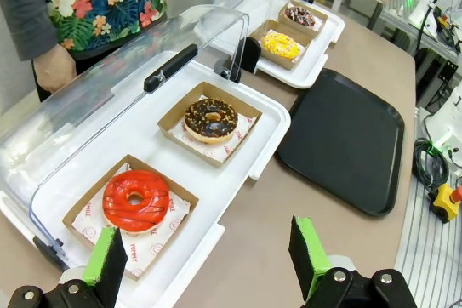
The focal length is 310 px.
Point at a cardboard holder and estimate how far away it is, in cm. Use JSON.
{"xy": [203, 89], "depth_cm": 57.6}
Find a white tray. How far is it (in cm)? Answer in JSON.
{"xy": [147, 299], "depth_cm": 35.9}
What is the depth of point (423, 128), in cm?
80.8
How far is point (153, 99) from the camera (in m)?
0.571
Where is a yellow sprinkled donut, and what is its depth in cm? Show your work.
Position in the image: (281, 45)
Opposite edges: (262, 38), (298, 51)
Size in the image = sqrt((298 - 262)^2 + (51 - 38)^2) = 38 px
Real size ≈ 8.9 cm
Depth = focal length * real size / size in the image = 310 * 8.9 / 38 = 72.6 cm
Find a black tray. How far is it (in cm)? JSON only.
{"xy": [344, 140], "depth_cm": 57.0}
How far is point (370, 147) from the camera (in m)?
0.571
